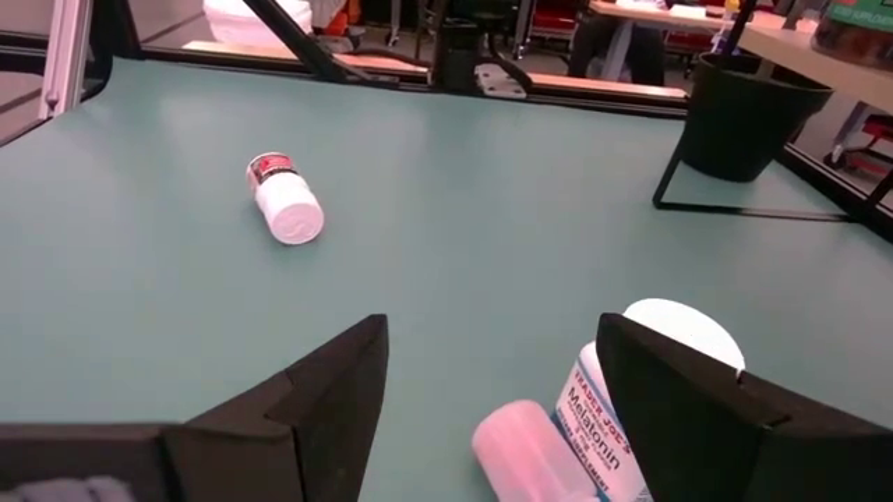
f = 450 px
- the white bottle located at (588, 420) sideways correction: right: 41 millimetres
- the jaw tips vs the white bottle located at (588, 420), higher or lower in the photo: higher
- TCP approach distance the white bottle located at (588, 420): 38 millimetres
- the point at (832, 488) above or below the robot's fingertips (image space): below
